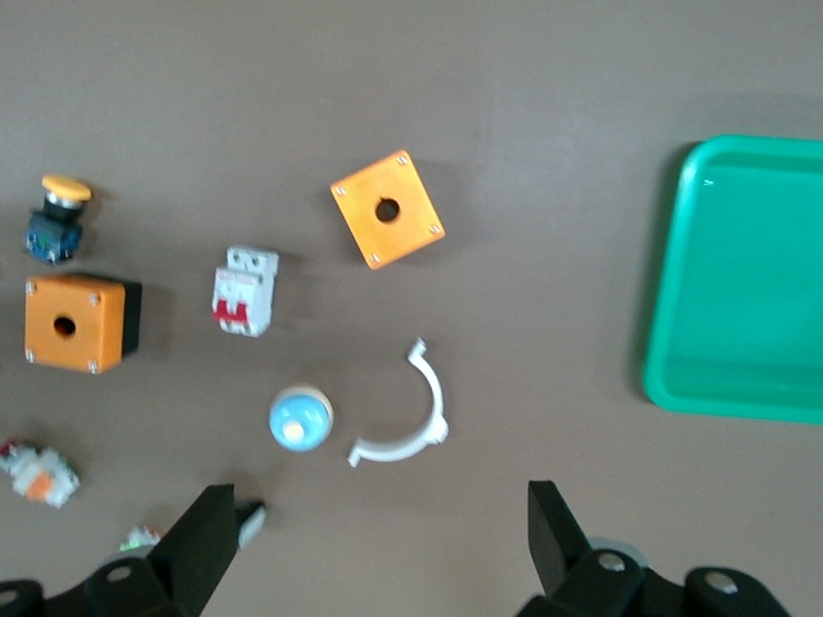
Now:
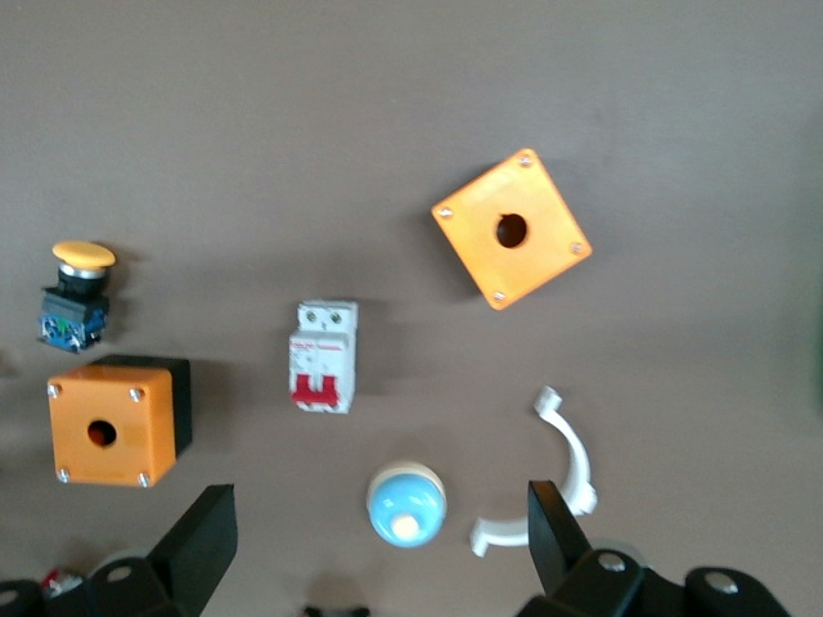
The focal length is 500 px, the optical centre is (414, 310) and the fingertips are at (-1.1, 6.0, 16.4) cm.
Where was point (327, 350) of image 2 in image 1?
[243, 283]
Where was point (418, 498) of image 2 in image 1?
[310, 414]
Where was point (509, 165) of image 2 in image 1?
[390, 161]
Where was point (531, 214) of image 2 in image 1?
[403, 200]
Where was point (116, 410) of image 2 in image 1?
[77, 310]
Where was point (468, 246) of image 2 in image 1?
[355, 218]
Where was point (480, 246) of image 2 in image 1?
[363, 219]
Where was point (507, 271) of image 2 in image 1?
[381, 241]
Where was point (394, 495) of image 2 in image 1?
[291, 409]
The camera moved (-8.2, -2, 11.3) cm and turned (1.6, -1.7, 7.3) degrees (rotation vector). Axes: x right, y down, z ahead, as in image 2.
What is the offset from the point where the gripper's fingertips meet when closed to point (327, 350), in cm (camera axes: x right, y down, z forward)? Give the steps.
In image 1: (243, 283)
Lens distortion: small
With the camera's turn undone = (243, 283) rotated by (-1.6, 1.7, -7.3) degrees = (258, 318)
Shift in x = 258 - 327 = -69 px
Pixels from centre = 258 - 414 = -156 px
Depth = (focal length * move right - pixels from centre * move ahead) / shift = (500 * (-8.2) - (-156) * 11.3) / (-69) = (-4100 - (-1762.8)) / (-69) = -2337.2 / (-69) = 33.9 cm
Right of the camera = (x - centre x) * depth / focal length = (327 - 414) * 33.9 / 500 = -5.9 cm
Down from the camera = (y - centre y) * depth / focal length = (350 - 310) * 33.9 / 500 = 2.7 cm
From the fingertips = (right, down, depth) - fingertips = (-5.9, 2.7, 33.9) - (-1.1, 6.0, 16.4) = (-4.8, -3.3, 17.5) cm
If I closed now, would that point be between the fingertips? no
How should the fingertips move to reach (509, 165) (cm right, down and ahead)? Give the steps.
In image 1: (390, 161)
Lens distortion: small
With the camera's turn undone = (390, 161) rotated by (-1.6, 1.7, -7.3) degrees = (387, 180)
Shift in x = 387 - 509 = -122 px
Pixels from centre = 387 - 414 = -27 px
Depth = (focal length * move right - pixels from centre * move ahead) / shift = (500 * (-8.2) - (-27) * 11.3) / (-122) = (-4100 - (-305.1)) / (-122) = -3794.9 / (-122) = 31.1 cm
Right of the camera = (x - centre x) * depth / focal length = (509 - 414) * 31.1 / 500 = 5.9 cm
Down from the camera = (y - centre y) * depth / focal length = (165 - 310) * 31.1 / 500 = -9.0 cm
From the fingertips = (right, down, depth) - fingertips = (5.9, -9.0, 31.1) - (-1.1, 6.0, 16.4) = (7.0, -15.0, 14.7) cm
If I closed now, would that point be between the fingertips? no
